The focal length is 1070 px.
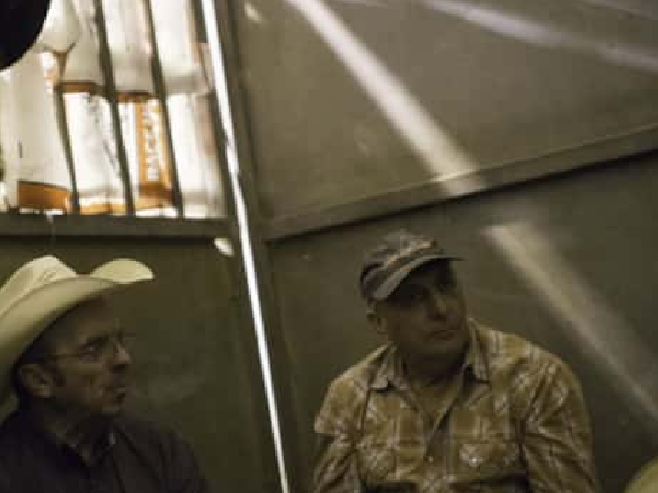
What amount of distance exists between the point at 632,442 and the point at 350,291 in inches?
51.2

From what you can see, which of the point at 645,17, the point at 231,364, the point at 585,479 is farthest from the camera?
the point at 231,364

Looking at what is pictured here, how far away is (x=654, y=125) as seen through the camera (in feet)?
12.8

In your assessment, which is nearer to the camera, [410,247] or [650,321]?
[410,247]

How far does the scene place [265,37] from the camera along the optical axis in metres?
4.87

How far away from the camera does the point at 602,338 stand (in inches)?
159

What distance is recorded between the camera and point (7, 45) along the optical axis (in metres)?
3.59

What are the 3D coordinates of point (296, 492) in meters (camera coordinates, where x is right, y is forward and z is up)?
(-0.14, 4.69, -1.09)

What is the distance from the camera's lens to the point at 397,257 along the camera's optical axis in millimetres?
3333

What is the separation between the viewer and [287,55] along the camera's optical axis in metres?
4.80

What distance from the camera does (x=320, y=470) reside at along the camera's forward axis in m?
3.46

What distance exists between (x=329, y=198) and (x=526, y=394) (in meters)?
1.69

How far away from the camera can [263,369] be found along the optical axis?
4.77m

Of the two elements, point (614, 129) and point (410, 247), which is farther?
point (614, 129)

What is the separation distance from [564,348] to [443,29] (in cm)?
134

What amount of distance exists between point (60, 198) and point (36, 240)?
202mm

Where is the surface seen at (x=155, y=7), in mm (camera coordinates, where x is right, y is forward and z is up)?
(-748, 4647, 1026)

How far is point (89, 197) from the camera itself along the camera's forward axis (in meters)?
4.16

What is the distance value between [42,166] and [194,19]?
4.28ft

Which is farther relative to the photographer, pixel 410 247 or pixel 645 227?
pixel 645 227

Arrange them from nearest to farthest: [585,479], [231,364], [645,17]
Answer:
1. [585,479]
2. [645,17]
3. [231,364]

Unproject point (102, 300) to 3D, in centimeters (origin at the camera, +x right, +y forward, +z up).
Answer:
(-69, 326, -16)

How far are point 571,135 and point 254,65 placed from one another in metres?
1.56
